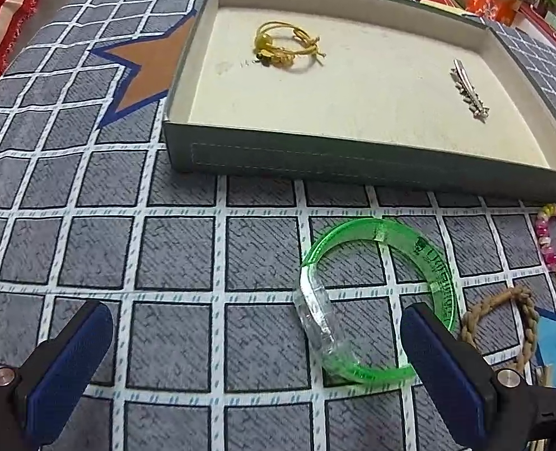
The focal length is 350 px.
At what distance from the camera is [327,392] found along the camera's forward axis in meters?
0.13

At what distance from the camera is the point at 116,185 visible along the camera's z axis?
16.4 centimetres

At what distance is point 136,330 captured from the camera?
13.1 cm

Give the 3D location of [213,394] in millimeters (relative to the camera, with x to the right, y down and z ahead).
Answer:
(-24, 66, 122)

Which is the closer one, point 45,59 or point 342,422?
point 342,422

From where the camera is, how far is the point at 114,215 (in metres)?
0.15

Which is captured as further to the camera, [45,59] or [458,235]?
[45,59]

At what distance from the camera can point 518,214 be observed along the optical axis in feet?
0.62

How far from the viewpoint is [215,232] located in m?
0.16

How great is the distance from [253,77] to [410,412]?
21.3 centimetres

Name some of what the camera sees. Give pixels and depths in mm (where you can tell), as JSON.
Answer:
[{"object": "grey tray", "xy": [364, 164], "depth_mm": 165}, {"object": "silver feather brooch", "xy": [470, 91], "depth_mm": 236}, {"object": "yellow bracelet", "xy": [288, 46]}, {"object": "green bangle", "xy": [375, 303]}]

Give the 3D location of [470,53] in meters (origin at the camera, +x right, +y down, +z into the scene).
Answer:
(0.209, -0.178, 0.295)

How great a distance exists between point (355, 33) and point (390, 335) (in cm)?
25.2

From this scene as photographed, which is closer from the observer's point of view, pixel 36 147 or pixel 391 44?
pixel 36 147

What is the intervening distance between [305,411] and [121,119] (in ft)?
0.61

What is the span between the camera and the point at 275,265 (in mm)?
153

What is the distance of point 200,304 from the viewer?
5.52 inches

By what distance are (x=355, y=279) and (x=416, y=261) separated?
3.4 centimetres
